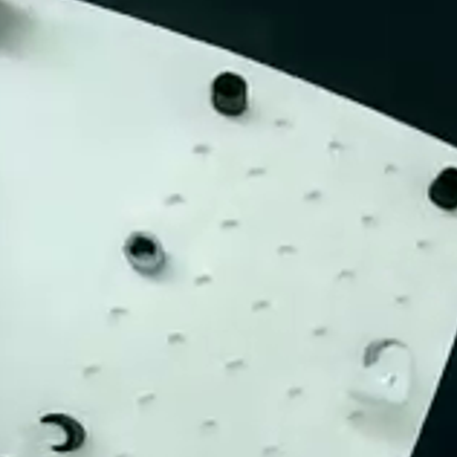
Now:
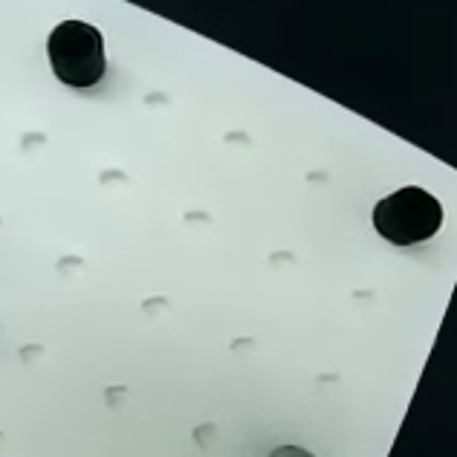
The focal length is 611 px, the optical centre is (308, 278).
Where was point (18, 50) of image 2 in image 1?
[188, 92]
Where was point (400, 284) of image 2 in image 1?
[449, 237]
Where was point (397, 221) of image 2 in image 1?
[444, 193]
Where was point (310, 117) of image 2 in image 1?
[382, 131]
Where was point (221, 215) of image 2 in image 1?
[329, 194]
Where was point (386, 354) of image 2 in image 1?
[442, 283]
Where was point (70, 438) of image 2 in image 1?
[228, 337]
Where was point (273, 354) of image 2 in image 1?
[365, 282]
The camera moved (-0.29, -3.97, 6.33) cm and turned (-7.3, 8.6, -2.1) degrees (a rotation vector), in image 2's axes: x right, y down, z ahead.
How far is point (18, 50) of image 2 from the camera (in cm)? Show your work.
Match in image 1: (188, 92)
Lens distortion: too large to triangulate
Depth ≈ 11.9 cm
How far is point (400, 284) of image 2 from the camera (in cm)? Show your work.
Match in image 1: (449, 237)
Lens distortion: small
Without the rotation = (449, 237) rotated by (7.3, -8.6, 2.1) degrees = (359, 163)
Disparity in y = 163 − 284 = -121 px
Pixels from centre = 163 − 278 = -115 px
Depth = (focal length × move down − pixels from centre × move ahead) / disparity = (611 × (-3.97) − (-115) × 6.33) / (-121) = (-2425.67 − (-727.95)) / (-121) = -1697.72 / (-121) = 14.0 cm
